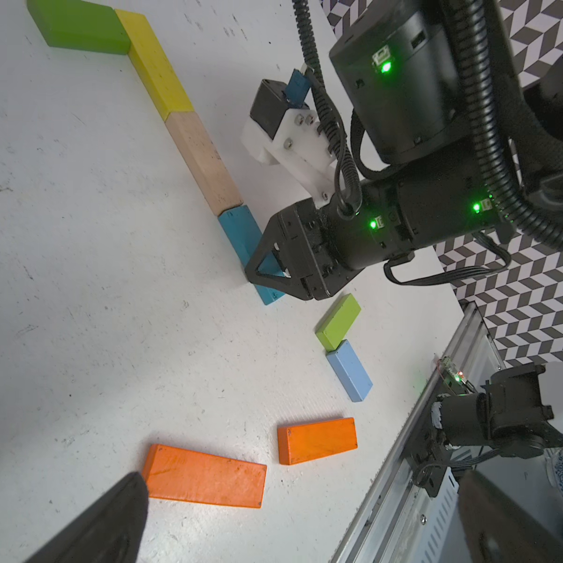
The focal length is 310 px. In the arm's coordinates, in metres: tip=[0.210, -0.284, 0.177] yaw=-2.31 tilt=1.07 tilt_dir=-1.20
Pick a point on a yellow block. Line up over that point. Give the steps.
Yellow block: pixel (151, 63)
Spot straight below the gripper: (136, 465)
Gap right in the picture ≈ -0.053 m (as if seen from straight overhead; perspective puts the point's pixel right of the landing spot)
Gap up in the picture ≈ 0.305 m
Picture right, in the arm's axes = (cos(yaw), sin(yaw)) = (cos(-2.31), sin(-2.31)) = (-0.674, -0.739)
Picture up, in the arm's axes = (-sin(yaw), cos(yaw)) = (0.739, -0.674)
Move = gap right × picture right + gap up × picture up = -0.053 × (-0.674, -0.739) + 0.305 × (0.739, -0.674) = (0.261, -0.166) m
Goal = tip + move = (0.210, -0.284) + (0.261, -0.166) = (0.471, -0.450) m
Length of the move = √(0.261² + (-0.166)²) = 0.309 m
Lined up before the move (within 0.02 m)? 0.309 ≥ 0.02, so no
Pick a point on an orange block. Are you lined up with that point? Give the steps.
Orange block: pixel (188, 475)
Spot straight below the gripper: (136, 465)
Gap right in the picture ≈ 0.032 m
Gap up in the picture ≈ -0.006 m
Picture right, in the arm's axes = (cos(yaw), sin(yaw)) = (cos(-2.31), sin(-2.31)) = (-0.674, -0.739)
Picture up, in the arm's axes = (-sin(yaw), cos(yaw)) = (0.739, -0.674)
Move = gap right × picture right + gap up × picture up = 0.032 × (-0.674, -0.739) + (-0.006) × (0.739, -0.674) = (-0.026, -0.020) m
Goal = tip + move = (0.210, -0.284) + (-0.026, -0.020) = (0.184, -0.304) m
Length of the move = √((-0.026)² + (-0.020)²) = 0.033 m
Lined up (within 0.02 m)? 0.033 ≥ 0.02, so no
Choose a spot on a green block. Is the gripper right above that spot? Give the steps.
Green block: pixel (76, 24)
Spot straight below the gripper: (136, 465)
Gap right in the picture ≈ -0.108 m
Gap up in the picture ≈ 0.289 m
Picture right, in the arm's axes = (cos(yaw), sin(yaw)) = (cos(-2.31), sin(-2.31)) = (-0.674, -0.739)
Picture up, in the arm's axes = (-sin(yaw), cos(yaw)) = (0.739, -0.674)
Move = gap right × picture right + gap up × picture up = -0.108 × (-0.674, -0.739) + 0.289 × (0.739, -0.674) = (0.286, -0.115) m
Goal = tip + move = (0.210, -0.284) + (0.286, -0.115) = (0.496, -0.399) m
Length of the move = √(0.286² + (-0.115)²) = 0.308 m
Lined up (within 0.02 m)? 0.308 ≥ 0.02, so no
